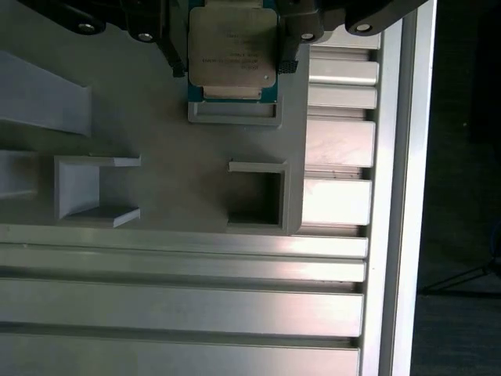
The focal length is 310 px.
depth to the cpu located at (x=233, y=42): 14.8 centimetres
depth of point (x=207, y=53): 14.8 centimetres
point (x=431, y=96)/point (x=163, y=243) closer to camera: point (x=163, y=243)
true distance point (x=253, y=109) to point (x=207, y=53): 5.2 centimetres
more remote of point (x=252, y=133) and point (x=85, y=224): point (x=252, y=133)
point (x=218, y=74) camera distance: 14.9 centimetres
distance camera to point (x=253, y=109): 19.3 centimetres
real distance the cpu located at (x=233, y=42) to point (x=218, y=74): 1.6 centimetres
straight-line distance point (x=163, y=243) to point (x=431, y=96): 113.0 centimetres
